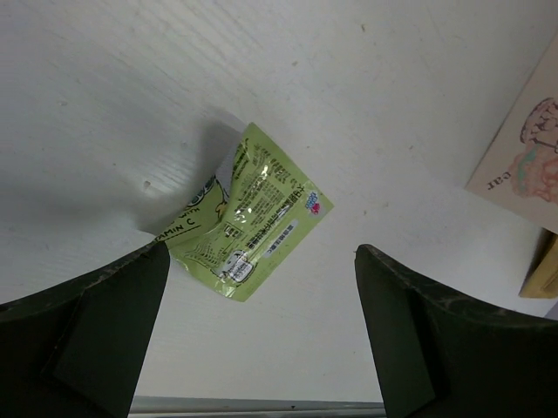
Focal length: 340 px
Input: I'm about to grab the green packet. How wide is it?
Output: approx. 8.2cm
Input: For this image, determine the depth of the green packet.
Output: approx. 18.8cm
